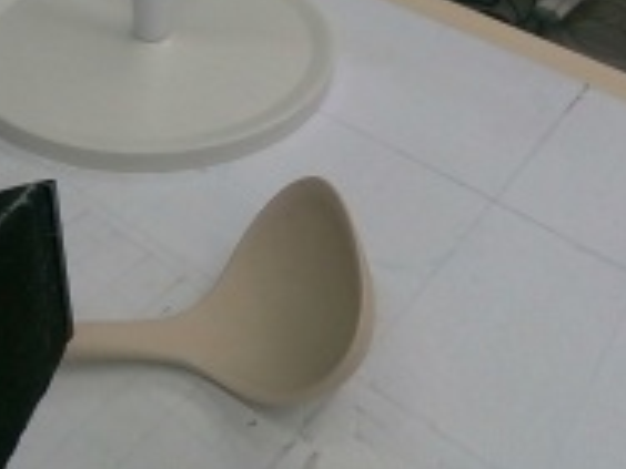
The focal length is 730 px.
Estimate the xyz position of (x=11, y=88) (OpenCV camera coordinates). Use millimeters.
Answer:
(-154, -75, 358)

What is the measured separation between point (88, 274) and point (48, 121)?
3.64 inches

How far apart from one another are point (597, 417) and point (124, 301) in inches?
7.29

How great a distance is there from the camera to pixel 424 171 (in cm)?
36.1

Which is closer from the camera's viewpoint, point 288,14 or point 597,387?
point 597,387

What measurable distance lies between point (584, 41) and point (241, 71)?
1.579 meters

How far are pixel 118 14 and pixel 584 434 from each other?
1.070 feet

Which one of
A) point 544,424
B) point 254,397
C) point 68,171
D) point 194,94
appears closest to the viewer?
point 254,397

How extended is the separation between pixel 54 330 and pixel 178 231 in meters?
0.223

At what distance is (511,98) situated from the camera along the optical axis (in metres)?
0.413

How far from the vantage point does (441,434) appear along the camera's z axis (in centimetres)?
26.4

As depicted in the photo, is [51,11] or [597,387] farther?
[51,11]

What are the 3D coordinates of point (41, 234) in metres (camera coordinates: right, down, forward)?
(-0.035, 0.000, 0.093)

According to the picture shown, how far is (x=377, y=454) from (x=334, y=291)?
0.061 meters

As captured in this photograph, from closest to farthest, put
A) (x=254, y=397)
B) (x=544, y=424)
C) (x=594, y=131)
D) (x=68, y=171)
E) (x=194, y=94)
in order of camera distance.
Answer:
(x=254, y=397) → (x=544, y=424) → (x=68, y=171) → (x=194, y=94) → (x=594, y=131)

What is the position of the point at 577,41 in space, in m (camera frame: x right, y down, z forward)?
(0.638, -0.468, 1.750)

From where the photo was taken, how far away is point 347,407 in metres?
0.268

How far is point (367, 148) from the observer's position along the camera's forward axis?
14.53 inches

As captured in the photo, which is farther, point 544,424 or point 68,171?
point 68,171

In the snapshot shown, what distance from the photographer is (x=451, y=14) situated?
477 mm

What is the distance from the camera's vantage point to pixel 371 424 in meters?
0.264

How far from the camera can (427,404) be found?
272mm

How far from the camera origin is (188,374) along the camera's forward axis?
0.270 metres
